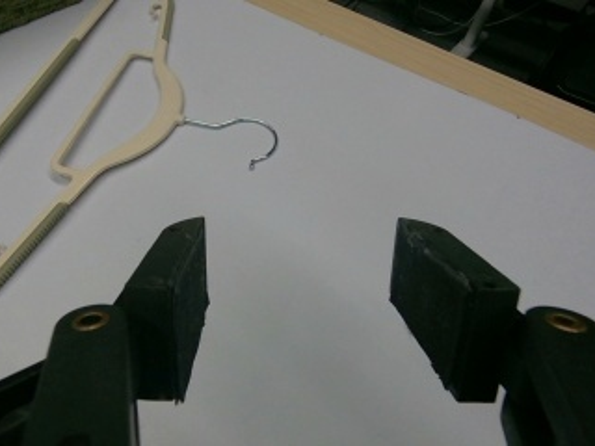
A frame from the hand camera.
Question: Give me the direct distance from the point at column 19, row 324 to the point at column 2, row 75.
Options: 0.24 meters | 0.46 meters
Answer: 0.24 meters

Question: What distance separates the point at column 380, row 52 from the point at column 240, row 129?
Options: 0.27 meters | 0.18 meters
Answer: 0.18 meters

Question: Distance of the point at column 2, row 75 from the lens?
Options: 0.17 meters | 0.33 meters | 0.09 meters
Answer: 0.33 meters

